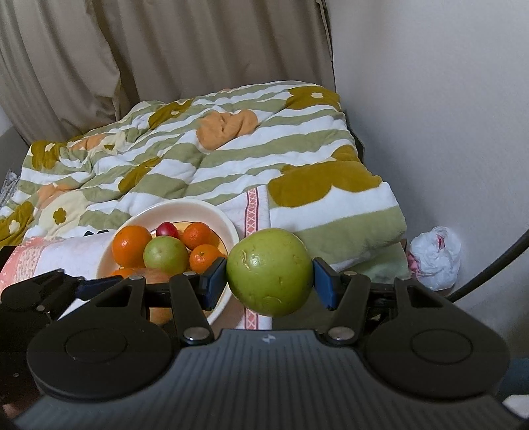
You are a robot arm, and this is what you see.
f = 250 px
Prompt: Does the white plastic bag @ (434,259) appear somewhere other than left of the photo's centre?
Response: yes

Prompt: In 'the reddish apple @ (166,229) is ___ the camera than the round green apple @ (268,268)', which phrase, closer to or farther from, would make the sentence right?
Response: farther from

Prompt: To keep the round green apple @ (268,268) from colliding with the reddish apple @ (166,229), which sideways direction in the image should it not be moved, left or right?
Response: left

Prompt: If something struck the reddish apple @ (166,229) on its right as seen in the photo, would the reddish apple @ (166,229) move toward the edge or the middle of the frame?
Response: the edge

